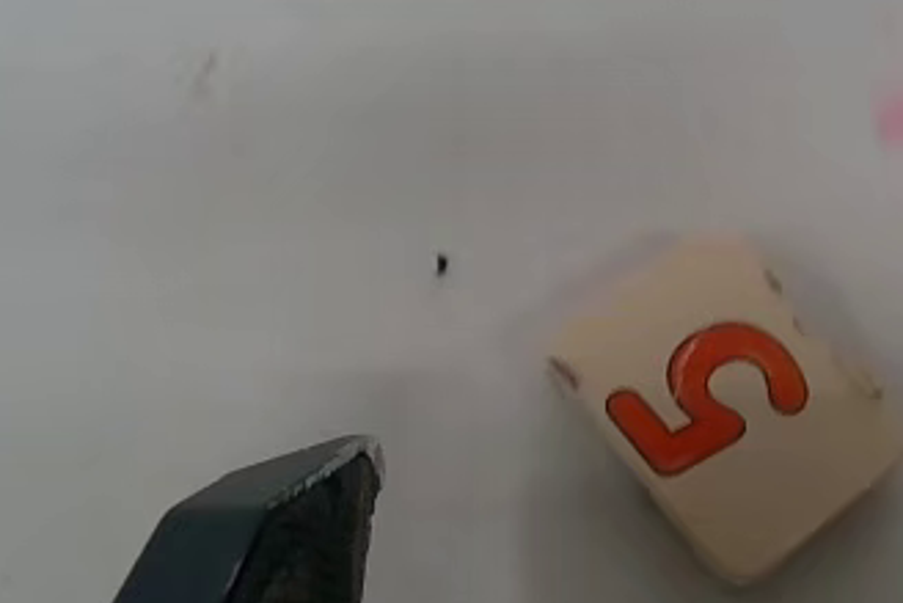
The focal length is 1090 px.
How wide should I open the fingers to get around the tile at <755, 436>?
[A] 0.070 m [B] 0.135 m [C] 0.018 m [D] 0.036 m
[D]
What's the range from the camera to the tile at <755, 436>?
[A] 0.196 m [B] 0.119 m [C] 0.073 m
[B]
